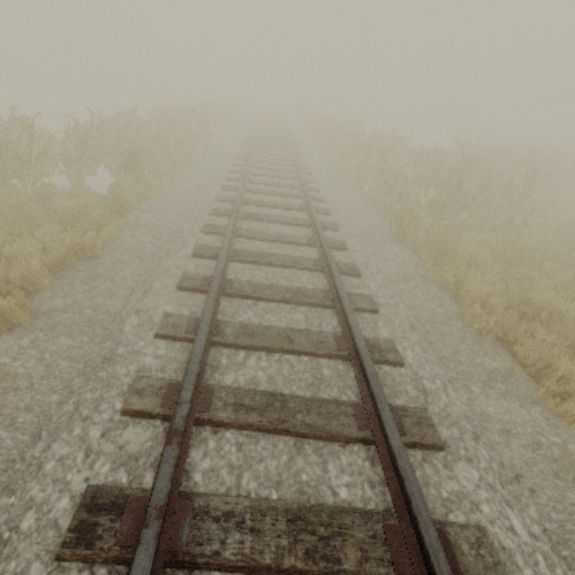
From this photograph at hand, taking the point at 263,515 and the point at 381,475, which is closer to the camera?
the point at 263,515

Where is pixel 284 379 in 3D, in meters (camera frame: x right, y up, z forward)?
(-0.04, -0.79, 4.89)

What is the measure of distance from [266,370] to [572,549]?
2567mm

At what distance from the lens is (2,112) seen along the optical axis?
3017 cm

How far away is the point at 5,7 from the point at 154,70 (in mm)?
22165

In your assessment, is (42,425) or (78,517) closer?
(78,517)

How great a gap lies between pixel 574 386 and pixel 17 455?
5.64m

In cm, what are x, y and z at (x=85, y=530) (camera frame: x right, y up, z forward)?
(-113, -131, 308)

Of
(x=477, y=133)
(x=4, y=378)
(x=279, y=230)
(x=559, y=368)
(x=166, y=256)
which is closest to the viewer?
(x=4, y=378)

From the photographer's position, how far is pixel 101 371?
183 inches

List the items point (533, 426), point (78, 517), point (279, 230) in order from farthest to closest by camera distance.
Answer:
point (279, 230) > point (533, 426) > point (78, 517)

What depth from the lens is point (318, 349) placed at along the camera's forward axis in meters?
5.39

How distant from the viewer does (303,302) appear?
6440 mm

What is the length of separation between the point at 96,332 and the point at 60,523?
2.54 metres

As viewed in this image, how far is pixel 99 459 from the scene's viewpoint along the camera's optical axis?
3.65 metres

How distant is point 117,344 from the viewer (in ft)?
16.7

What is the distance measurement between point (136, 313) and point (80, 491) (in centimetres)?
256

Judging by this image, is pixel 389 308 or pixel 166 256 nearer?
pixel 389 308

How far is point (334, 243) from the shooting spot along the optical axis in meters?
8.93

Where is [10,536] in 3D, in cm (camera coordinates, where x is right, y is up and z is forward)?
(-154, -135, 308)

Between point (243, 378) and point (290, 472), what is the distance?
45.8 inches
